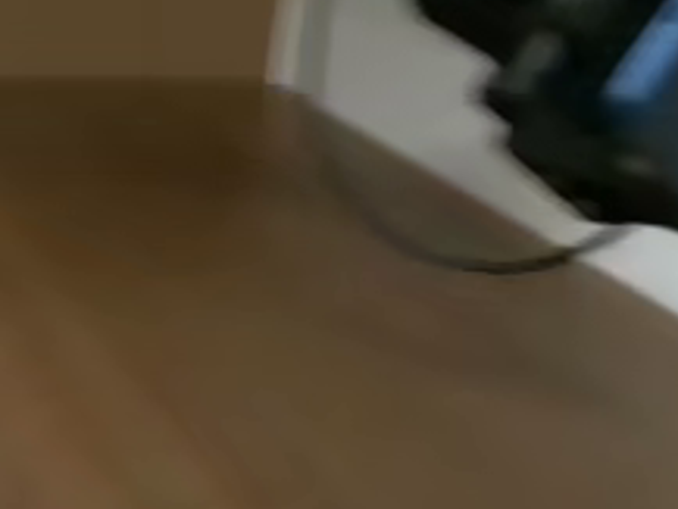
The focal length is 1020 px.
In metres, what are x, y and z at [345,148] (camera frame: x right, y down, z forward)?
(0.006, -0.106, 0.995)

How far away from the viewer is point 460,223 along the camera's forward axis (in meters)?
0.860

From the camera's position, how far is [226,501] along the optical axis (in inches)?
18.46

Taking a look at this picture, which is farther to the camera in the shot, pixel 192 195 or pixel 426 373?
pixel 192 195

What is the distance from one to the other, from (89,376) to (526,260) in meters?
0.394

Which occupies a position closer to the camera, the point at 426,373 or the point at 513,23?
the point at 513,23

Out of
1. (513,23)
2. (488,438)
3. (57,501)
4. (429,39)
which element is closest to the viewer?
(513,23)

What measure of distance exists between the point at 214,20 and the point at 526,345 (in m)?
0.577

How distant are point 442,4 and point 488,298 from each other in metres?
0.324

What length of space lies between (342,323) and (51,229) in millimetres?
210

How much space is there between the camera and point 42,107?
93.1 cm

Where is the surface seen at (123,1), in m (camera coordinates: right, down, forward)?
(-0.219, -0.258, 1.015)

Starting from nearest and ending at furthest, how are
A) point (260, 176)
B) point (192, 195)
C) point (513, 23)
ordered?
point (513, 23) < point (192, 195) < point (260, 176)

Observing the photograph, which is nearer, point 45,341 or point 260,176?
point 45,341

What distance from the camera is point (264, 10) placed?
1113 millimetres

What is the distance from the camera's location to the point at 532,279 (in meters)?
0.781

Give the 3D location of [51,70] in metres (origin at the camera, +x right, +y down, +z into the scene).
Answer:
(-0.287, -0.185, 1.004)

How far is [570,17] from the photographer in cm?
37.0

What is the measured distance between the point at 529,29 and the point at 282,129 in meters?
0.635

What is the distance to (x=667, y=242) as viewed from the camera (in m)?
0.770

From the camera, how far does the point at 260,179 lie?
0.864m

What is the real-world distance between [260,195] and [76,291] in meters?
0.243

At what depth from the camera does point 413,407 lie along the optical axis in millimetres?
573
